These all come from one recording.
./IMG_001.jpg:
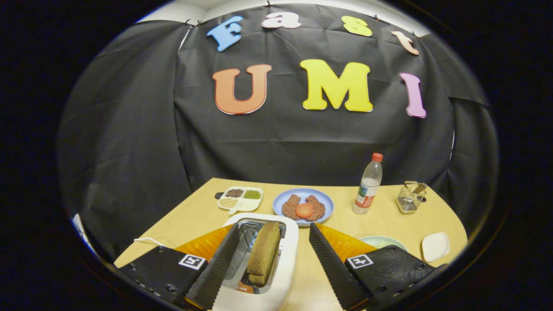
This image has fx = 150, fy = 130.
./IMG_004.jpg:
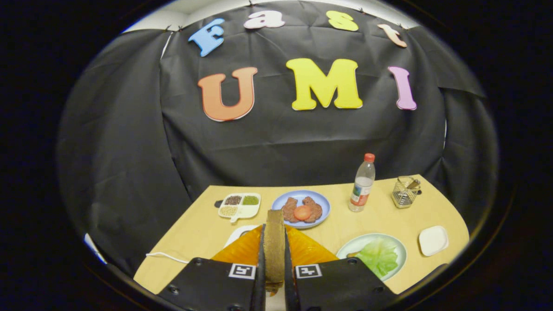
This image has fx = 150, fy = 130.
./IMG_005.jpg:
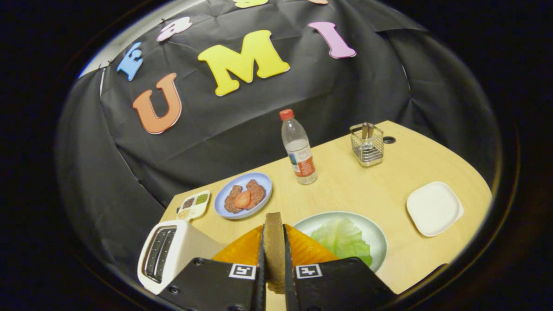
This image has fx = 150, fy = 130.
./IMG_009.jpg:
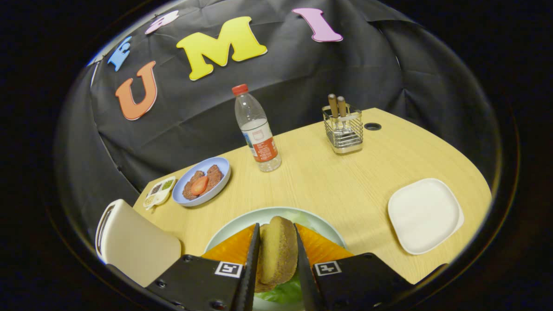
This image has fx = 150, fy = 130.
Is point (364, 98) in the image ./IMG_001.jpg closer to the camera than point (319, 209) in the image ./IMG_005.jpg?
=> Nope.
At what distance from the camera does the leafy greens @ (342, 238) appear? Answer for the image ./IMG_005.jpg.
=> Approximately 203 mm.
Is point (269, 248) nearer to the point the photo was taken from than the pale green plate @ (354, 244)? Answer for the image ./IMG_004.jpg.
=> Yep.
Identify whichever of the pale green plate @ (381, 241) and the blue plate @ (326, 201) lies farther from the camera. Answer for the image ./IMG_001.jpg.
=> The blue plate.
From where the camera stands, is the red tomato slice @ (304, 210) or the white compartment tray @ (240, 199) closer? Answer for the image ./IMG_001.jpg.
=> The red tomato slice.
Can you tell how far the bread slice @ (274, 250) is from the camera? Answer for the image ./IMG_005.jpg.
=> Approximately 89 mm.
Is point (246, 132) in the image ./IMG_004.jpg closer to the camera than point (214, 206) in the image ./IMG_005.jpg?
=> Nope.
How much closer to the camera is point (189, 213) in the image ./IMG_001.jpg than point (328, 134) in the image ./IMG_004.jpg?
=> 296 mm.
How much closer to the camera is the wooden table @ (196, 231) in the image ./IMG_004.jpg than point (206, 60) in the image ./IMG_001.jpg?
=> 256 mm.
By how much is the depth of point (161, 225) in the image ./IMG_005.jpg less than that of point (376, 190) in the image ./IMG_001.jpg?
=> 207 mm.
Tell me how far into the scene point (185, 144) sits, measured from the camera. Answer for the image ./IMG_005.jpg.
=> Approximately 656 mm.
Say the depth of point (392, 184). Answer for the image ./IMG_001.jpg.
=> Approximately 707 mm.
